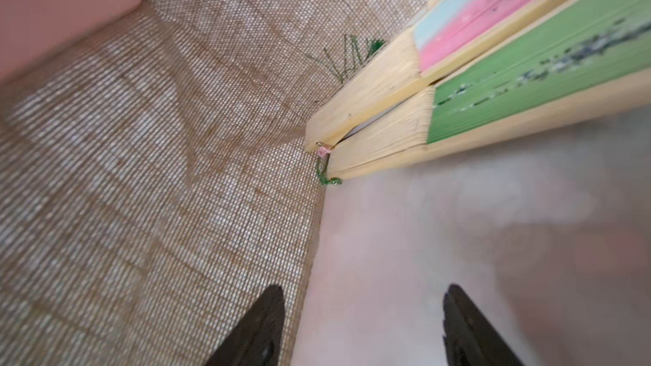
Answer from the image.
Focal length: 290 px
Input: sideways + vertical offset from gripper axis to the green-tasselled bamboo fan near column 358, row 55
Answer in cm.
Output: Left: 0.4 centimeters, up: 4.8 centimeters.
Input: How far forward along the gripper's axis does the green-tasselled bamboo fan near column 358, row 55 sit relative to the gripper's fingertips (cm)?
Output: Roughly 14.3 centimeters.
